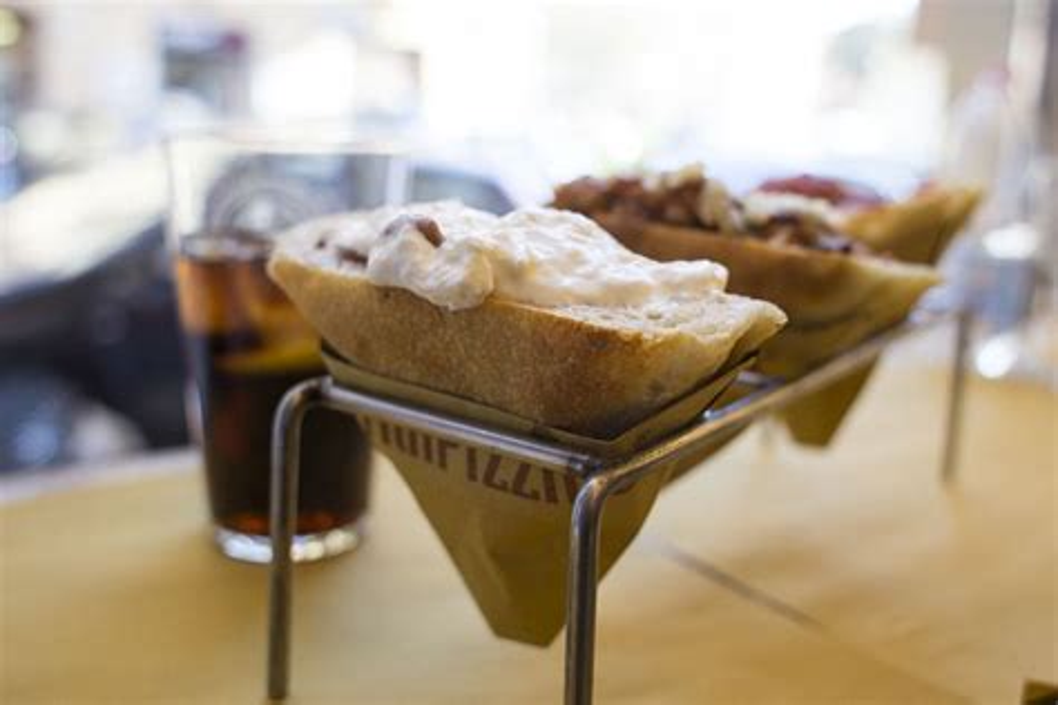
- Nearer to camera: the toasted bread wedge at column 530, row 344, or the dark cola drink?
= toasted bread wedge
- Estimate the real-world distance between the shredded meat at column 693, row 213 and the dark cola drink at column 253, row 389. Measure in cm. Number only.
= 15.1
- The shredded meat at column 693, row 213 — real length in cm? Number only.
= 9.8
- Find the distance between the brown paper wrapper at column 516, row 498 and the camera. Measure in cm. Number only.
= 41.3
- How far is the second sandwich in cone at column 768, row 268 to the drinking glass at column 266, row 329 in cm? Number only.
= 15.9
